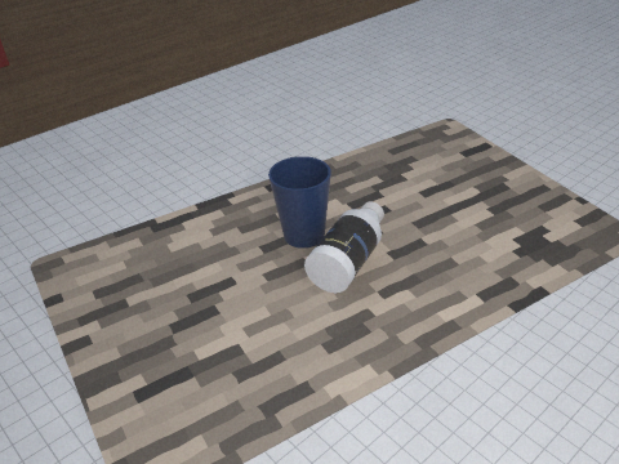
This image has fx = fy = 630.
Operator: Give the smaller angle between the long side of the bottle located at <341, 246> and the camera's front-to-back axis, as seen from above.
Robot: approx. 31 deg
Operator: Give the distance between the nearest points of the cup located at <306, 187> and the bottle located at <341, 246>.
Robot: approx. 1.7 cm
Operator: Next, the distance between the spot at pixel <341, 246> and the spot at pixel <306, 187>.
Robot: approx. 12.9 cm
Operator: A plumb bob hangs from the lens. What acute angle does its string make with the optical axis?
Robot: approx. 52 deg
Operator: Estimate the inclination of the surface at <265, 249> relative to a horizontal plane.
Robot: approx. 0 deg
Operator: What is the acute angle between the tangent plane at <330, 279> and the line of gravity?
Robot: approx. 0 deg
